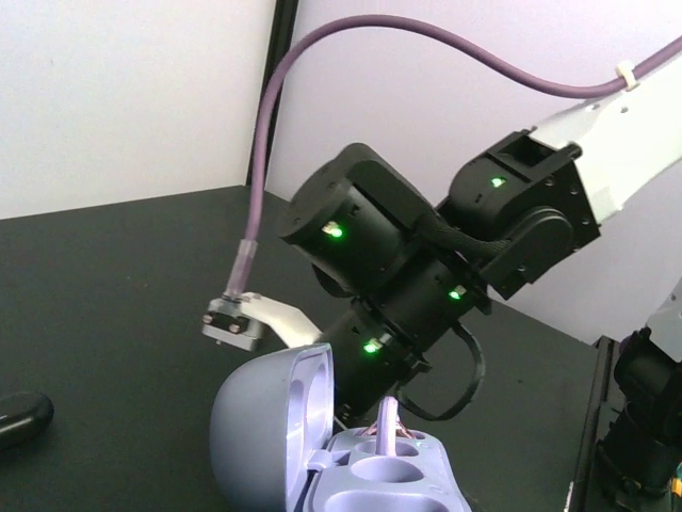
Prompt: Out of the surface at [486, 252] and the surface at [119, 461], which one is the farther away?
A. the surface at [119, 461]
B. the surface at [486, 252]
Response: A.

Prompt: In terms of distance to the camera, which is greater: the surface at [613, 107] or the surface at [180, 277]?
A. the surface at [180, 277]
B. the surface at [613, 107]
Response: A.

Prompt: distance camera the surface at [343, 127]
A. 87cm
B. 43cm
Response: A.

Prompt: I need to know if the surface at [197, 146] is closer than 160cm to the camera.
A. No
B. Yes
Response: B.

Prompt: Depth to the surface at [149, 164], please.
A. 42cm
B. 79cm
Response: B.

Prompt: What is the Euclidean distance between the surface at [149, 164] and the surface at [119, 461]?
A. 56cm
B. 37cm
Response: A.

